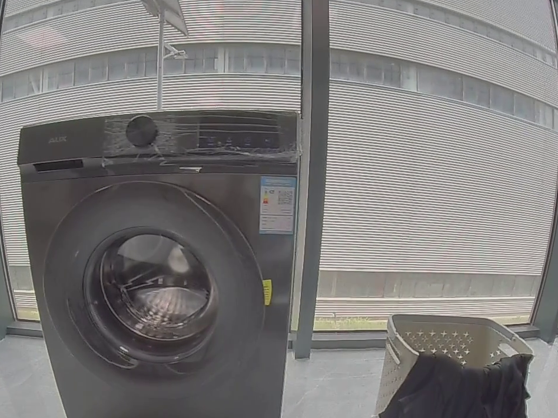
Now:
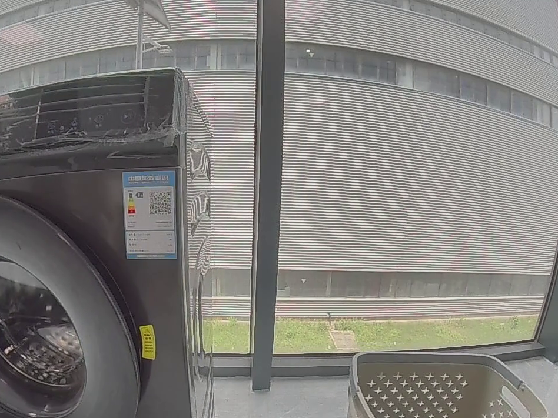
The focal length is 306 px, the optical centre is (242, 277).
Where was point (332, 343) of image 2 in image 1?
[358, 321]
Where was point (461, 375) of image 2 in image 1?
[467, 333]
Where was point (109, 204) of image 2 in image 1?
[249, 196]
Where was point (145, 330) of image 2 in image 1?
[266, 283]
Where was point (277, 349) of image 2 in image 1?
[316, 326]
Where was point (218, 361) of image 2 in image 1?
hidden
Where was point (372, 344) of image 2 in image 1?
hidden
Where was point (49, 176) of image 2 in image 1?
[205, 175]
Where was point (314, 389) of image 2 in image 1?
[345, 358]
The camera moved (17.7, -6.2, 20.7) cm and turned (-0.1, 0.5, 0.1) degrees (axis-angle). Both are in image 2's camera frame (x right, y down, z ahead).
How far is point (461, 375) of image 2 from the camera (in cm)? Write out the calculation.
Match in image 1: (467, 333)
Lens distortion: too large to triangulate
Depth by eye ~ 61.4 cm
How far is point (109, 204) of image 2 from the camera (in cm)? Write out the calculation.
Match in image 1: (249, 196)
Lens distortion: too large to triangulate
Depth by eye ~ 36.1 cm
